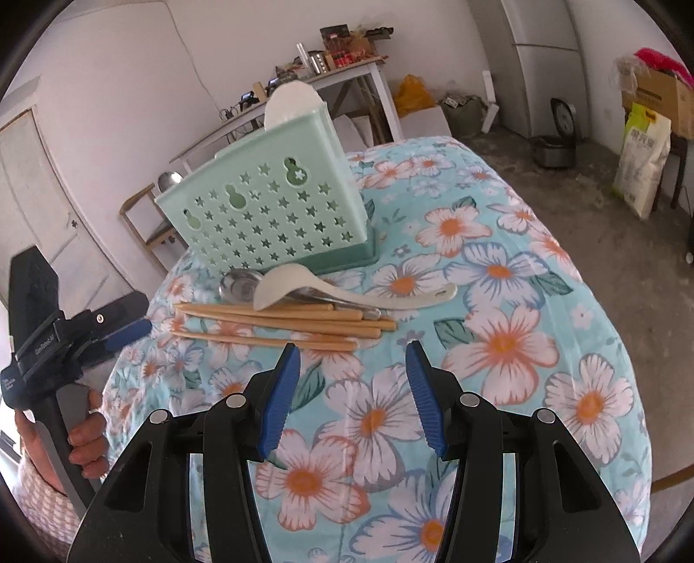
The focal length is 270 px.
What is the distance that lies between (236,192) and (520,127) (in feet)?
6.557

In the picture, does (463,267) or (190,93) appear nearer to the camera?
(463,267)

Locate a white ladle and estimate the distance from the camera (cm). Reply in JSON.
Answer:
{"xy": [291, 98], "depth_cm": 17.1}

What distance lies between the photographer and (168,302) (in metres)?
0.281

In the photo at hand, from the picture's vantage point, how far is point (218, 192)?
0.591 ft

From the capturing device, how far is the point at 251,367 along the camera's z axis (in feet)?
0.603

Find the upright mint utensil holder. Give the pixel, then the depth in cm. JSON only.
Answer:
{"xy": [265, 217], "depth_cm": 19.7}

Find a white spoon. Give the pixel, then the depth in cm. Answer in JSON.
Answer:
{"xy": [338, 290], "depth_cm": 20.2}

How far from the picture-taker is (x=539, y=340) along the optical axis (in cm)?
12.6

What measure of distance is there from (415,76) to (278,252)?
206.2 centimetres

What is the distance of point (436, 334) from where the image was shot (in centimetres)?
15.6

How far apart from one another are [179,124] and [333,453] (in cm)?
236.2

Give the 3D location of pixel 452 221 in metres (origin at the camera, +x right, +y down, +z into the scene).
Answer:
(0.086, -0.058, 0.220)

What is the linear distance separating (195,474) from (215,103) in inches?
101.71

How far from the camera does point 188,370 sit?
0.666ft

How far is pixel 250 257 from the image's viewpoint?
0.758ft

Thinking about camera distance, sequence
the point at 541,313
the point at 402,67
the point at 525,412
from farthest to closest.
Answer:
the point at 402,67
the point at 541,313
the point at 525,412

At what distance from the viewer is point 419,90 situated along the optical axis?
4.783ft

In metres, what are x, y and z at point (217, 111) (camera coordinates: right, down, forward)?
(-1.241, -1.590, 1.809)

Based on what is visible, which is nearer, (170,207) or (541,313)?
(541,313)
